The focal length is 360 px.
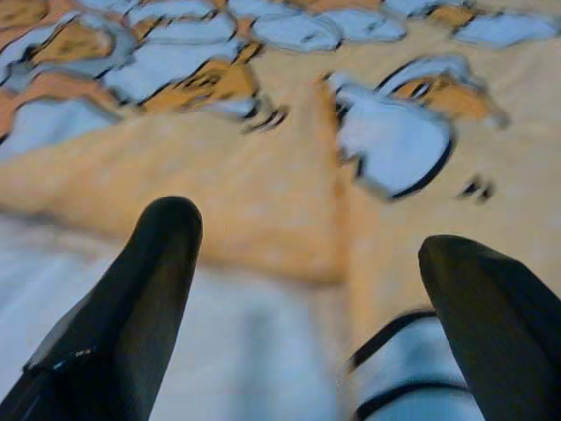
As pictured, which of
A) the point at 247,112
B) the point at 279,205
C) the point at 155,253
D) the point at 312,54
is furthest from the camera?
the point at 312,54

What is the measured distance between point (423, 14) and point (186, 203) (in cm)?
53.9

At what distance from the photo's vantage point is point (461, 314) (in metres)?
0.08

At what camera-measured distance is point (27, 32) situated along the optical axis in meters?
0.47

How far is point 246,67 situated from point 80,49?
8.20 inches

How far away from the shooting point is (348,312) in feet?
0.60

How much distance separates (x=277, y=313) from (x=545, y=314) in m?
0.15

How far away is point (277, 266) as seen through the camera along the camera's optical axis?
212mm

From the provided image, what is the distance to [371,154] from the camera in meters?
0.23

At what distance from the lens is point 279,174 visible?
23.9 centimetres

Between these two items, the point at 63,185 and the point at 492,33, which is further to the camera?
the point at 492,33

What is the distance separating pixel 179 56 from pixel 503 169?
36.8 cm

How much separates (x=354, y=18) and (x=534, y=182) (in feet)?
1.25

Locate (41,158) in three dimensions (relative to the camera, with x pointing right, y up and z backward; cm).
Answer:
(-16.9, 3.7, -25.5)

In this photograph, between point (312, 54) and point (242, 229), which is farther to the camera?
point (312, 54)

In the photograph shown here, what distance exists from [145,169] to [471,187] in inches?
8.16

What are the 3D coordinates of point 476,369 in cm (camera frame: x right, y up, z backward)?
(4.3, -3.5, -7.8)

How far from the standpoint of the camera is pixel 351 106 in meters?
0.27

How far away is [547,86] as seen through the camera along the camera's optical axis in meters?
0.36

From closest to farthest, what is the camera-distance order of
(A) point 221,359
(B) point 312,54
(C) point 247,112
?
(A) point 221,359 < (C) point 247,112 < (B) point 312,54

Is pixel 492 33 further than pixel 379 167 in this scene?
Yes

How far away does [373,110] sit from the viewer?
267 mm

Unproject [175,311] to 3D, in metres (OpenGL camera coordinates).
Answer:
(-0.024, -0.024, -0.084)
